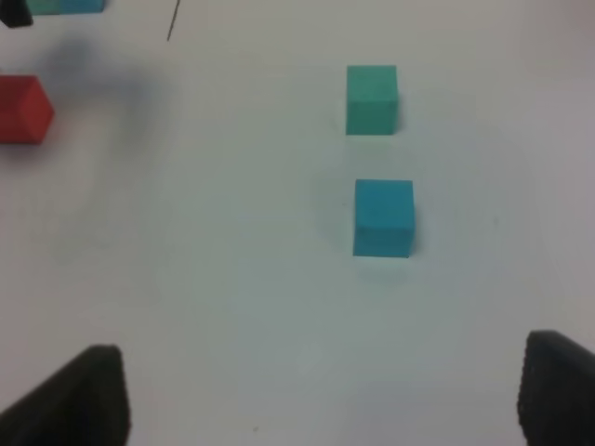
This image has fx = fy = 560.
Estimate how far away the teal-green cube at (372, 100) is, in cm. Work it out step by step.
Actual size ≈ 5.5 cm
Opposite edges: (372, 66), (372, 134)
Size in pixels = 134 - 66 = 68 px
Depth = focal length · actual size / size in pixels = 560 · 5.5 / 68 = 45.3 cm
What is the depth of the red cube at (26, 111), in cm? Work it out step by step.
Actual size ≈ 5.5 cm
Opposite edges: (26, 76), (26, 143)
Size in pixels = 143 - 76 = 67 px
Depth = focal length · actual size / size in pixels = 560 · 5.5 / 67 = 46.0 cm
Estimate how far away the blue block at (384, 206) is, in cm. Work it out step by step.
Actual size ≈ 5.3 cm
Opposite edges: (383, 255), (386, 180)
Size in pixels = √((386 - 383)² + (255 - 180)²) = 75 px
Depth = focal length · actual size / size in pixels = 560 · 5.3 / 75 = 39.6 cm
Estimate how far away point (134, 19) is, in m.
0.577
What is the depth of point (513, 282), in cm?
38.9
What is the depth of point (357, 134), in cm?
47.4
